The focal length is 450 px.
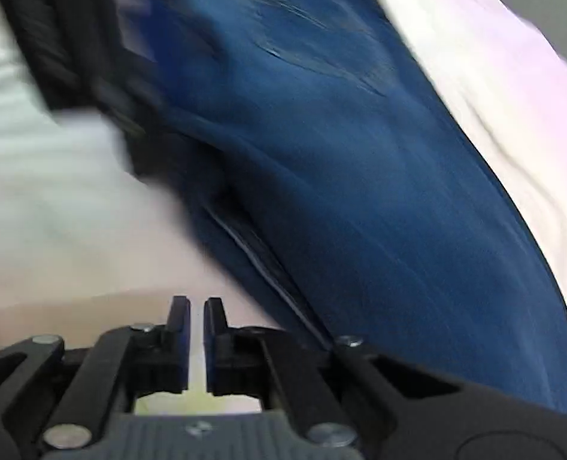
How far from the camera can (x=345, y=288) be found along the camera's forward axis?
0.180 metres

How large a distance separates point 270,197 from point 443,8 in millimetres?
419

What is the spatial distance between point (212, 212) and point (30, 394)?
0.443ft

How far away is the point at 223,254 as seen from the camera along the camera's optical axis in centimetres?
18.9

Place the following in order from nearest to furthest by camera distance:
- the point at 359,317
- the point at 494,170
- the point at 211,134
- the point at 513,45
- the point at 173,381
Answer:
the point at 173,381, the point at 359,317, the point at 211,134, the point at 494,170, the point at 513,45

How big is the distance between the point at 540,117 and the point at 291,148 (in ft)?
1.199

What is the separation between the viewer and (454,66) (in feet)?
1.266

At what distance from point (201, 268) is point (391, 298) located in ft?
0.257

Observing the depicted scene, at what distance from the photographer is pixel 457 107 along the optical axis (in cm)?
33.9

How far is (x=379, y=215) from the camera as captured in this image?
0.720ft

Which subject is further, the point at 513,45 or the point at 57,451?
the point at 513,45

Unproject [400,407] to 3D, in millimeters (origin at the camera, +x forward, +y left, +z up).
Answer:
(68, -20, -29)

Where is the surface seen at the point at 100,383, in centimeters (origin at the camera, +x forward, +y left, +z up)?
(6.9, 3.0, -2.7)

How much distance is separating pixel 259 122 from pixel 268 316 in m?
0.097

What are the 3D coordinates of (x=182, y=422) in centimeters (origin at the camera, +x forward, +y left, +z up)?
(6.0, 1.4, -2.9)

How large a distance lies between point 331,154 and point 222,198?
6.5cm

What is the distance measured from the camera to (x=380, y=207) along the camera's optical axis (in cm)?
22.4

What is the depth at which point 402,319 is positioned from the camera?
170mm

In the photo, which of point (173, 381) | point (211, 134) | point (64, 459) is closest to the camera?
point (64, 459)

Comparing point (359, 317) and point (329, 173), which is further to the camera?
point (329, 173)

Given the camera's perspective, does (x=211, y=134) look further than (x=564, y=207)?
No

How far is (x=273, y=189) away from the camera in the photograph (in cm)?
19.8

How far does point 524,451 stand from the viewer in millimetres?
55
